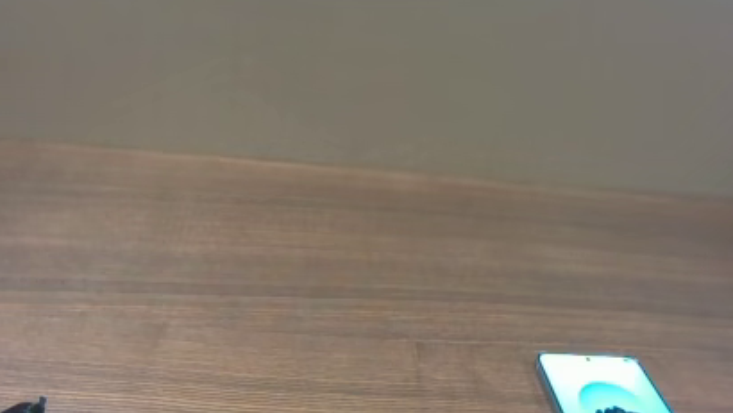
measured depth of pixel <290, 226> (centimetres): 50.5
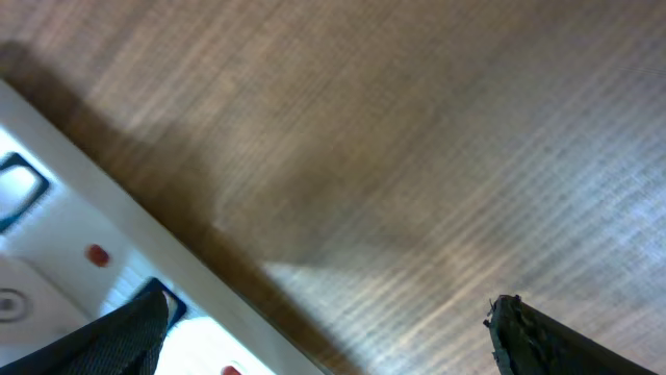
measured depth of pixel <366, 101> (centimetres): 10.2
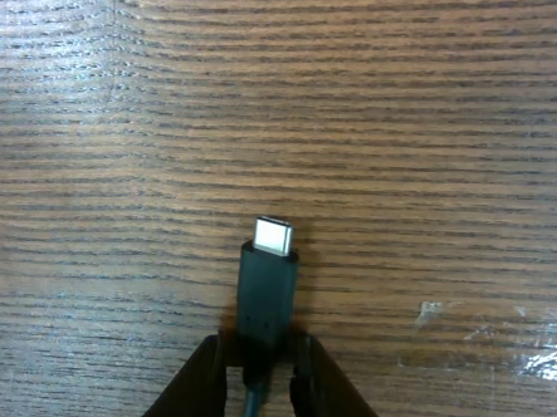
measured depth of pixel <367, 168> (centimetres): 8.4
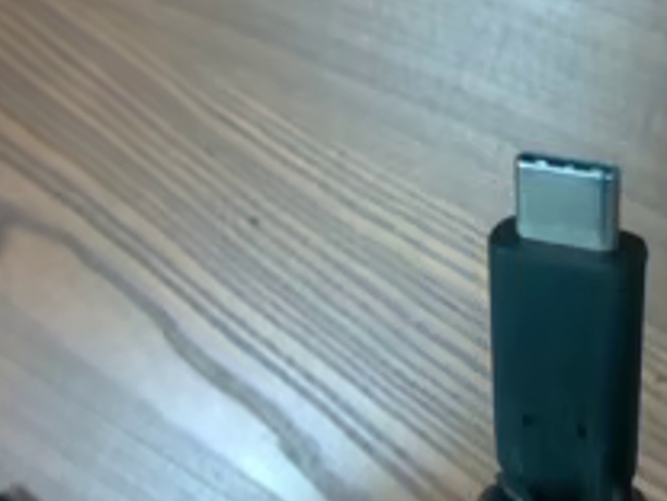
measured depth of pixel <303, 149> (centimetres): 48.3
